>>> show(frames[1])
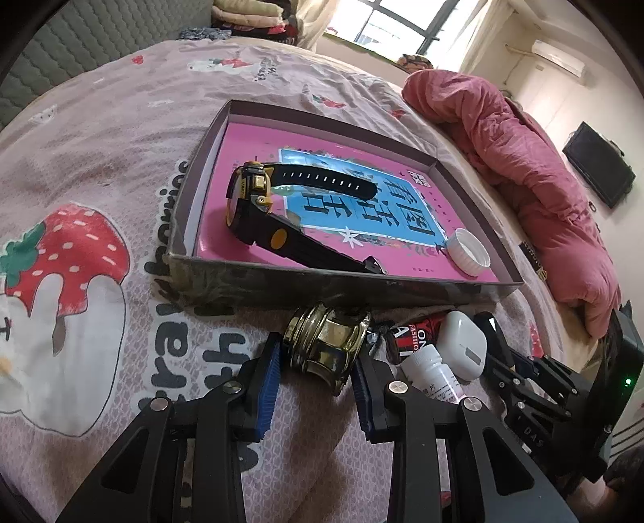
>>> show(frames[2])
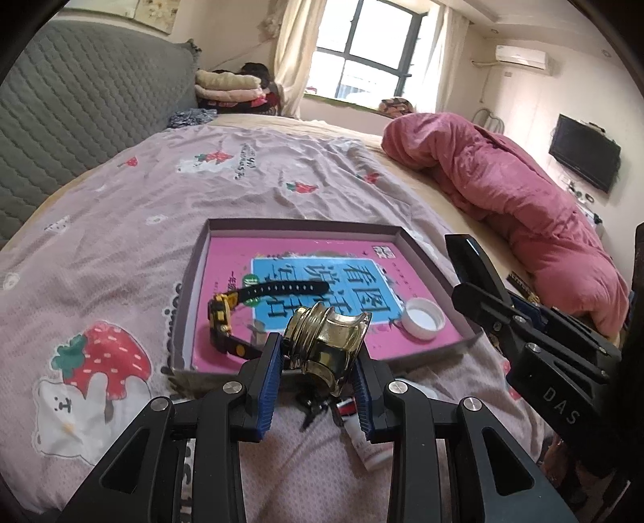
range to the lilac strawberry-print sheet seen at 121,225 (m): 0.292
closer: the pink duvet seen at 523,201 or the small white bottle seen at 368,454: small white bottle
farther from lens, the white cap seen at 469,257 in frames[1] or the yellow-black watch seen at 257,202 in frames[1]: white cap
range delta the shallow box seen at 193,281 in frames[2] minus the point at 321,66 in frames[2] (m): -2.246
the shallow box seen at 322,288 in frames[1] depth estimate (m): 0.121
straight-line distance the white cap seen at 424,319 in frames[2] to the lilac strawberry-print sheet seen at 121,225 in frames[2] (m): 0.446
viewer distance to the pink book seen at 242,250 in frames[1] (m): 0.138
